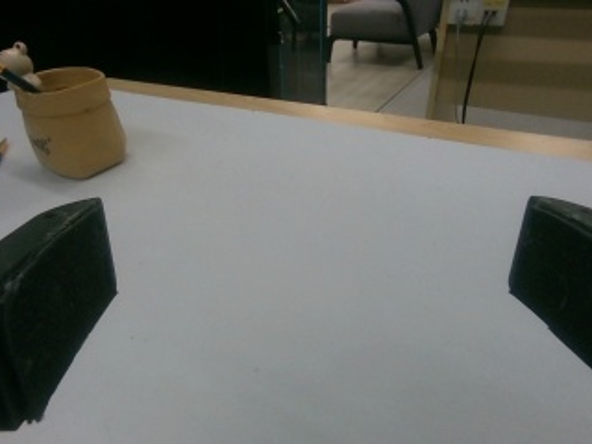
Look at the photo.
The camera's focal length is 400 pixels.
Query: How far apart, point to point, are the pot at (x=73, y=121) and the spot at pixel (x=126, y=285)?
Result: 16.6 cm
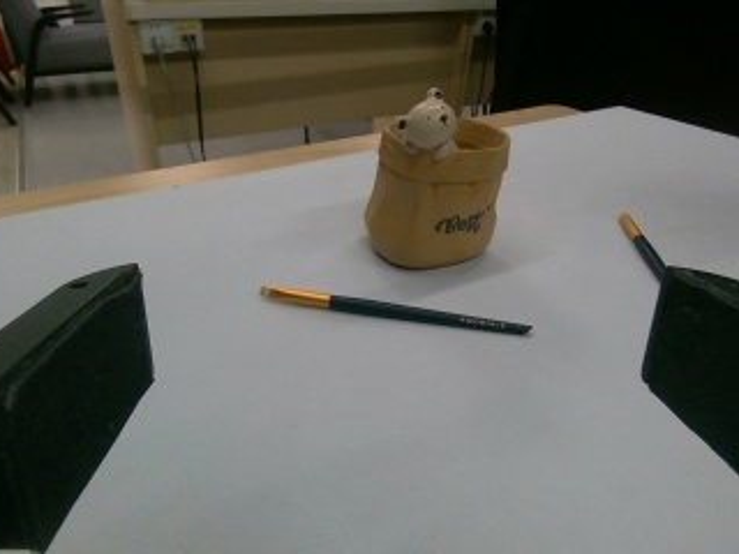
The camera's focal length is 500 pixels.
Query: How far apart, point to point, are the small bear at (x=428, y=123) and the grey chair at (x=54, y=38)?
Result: 375.1 cm
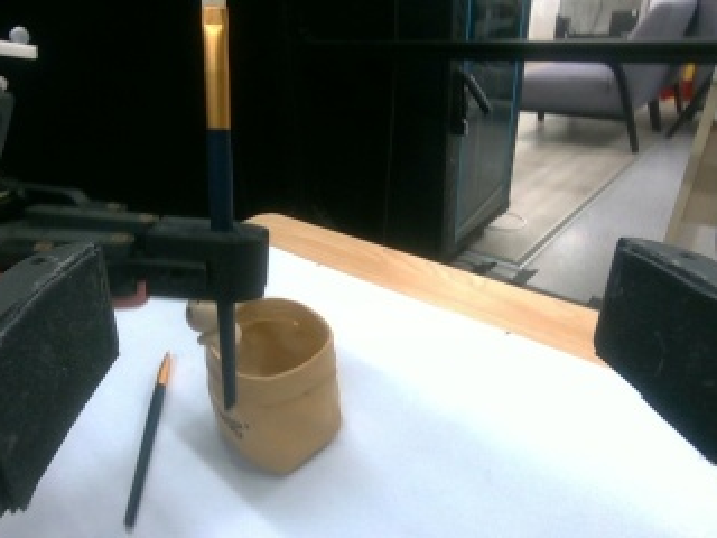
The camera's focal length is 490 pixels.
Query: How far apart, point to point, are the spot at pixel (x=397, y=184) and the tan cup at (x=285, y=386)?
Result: 134.8 cm
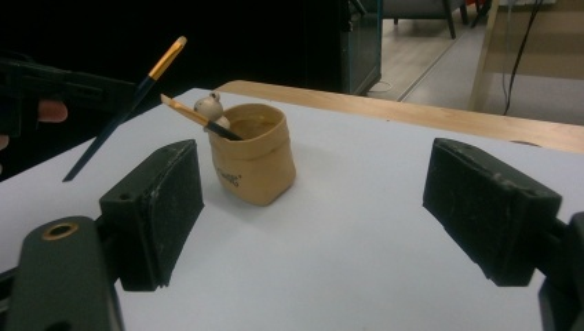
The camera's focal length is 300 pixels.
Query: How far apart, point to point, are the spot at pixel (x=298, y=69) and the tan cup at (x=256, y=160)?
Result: 128.6 cm
